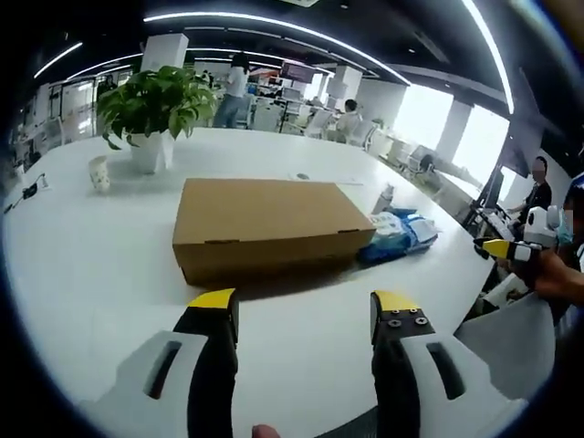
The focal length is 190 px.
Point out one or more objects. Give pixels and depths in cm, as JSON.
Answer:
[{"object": "shoe box", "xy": [265, 226], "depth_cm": 24.0}]

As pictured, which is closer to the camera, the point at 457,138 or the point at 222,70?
the point at 457,138

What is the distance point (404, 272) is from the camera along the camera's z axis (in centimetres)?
35.9

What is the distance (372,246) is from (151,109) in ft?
1.883

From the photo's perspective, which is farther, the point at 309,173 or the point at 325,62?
the point at 325,62

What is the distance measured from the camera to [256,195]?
295 millimetres

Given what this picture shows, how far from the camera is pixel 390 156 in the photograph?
3.900m

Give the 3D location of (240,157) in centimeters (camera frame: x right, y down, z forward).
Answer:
(-21.1, -19.2, 64.2)

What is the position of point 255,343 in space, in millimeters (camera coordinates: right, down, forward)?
(-55, 161, 192)

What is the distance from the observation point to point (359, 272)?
1.104ft

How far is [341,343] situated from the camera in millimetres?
215

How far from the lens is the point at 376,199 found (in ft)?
2.069

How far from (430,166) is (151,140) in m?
4.915

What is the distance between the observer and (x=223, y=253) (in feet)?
0.691

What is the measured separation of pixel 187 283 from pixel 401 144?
4.690m

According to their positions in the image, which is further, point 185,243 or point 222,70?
point 222,70

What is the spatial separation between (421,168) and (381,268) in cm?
443.9

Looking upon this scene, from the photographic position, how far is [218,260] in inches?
8.46
